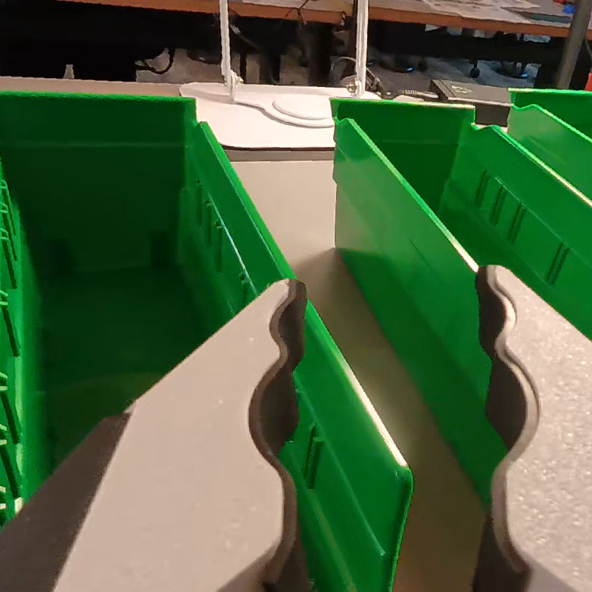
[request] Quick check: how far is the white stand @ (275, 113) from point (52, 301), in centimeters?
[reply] Around 34.4 cm.
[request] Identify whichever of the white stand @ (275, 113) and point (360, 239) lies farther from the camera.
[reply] The white stand @ (275, 113), it's more distant.
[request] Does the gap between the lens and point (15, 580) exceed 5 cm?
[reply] yes
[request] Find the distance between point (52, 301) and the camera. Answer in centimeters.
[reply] Somewhere near 37.0 cm.
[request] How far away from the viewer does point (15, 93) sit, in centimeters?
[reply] 34.3 cm, roughly.
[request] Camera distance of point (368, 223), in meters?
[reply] Depth: 0.366 m.
